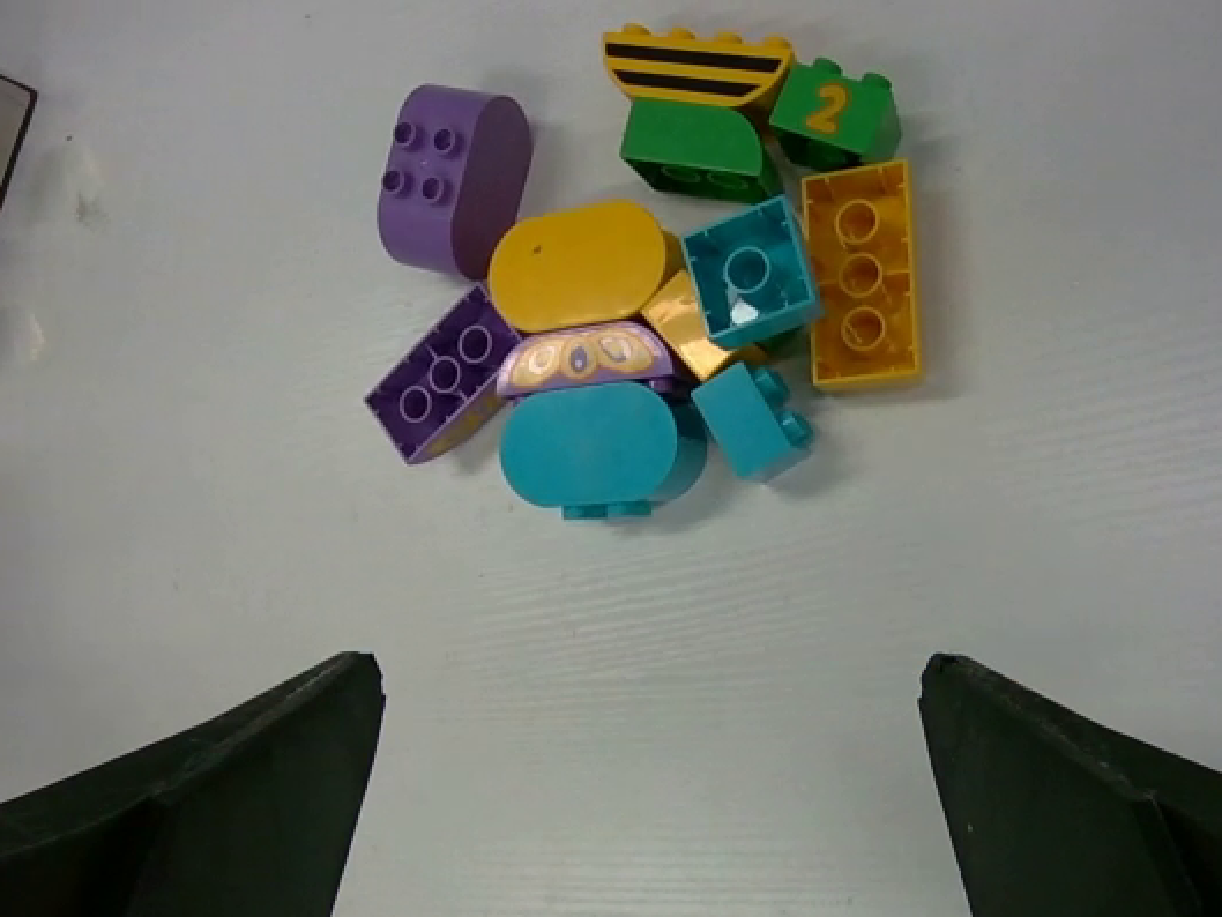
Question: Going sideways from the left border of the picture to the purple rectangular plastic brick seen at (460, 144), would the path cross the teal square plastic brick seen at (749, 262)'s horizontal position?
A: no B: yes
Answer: A: no

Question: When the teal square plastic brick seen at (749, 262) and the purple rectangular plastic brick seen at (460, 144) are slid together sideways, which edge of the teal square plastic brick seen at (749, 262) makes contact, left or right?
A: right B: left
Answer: B: left

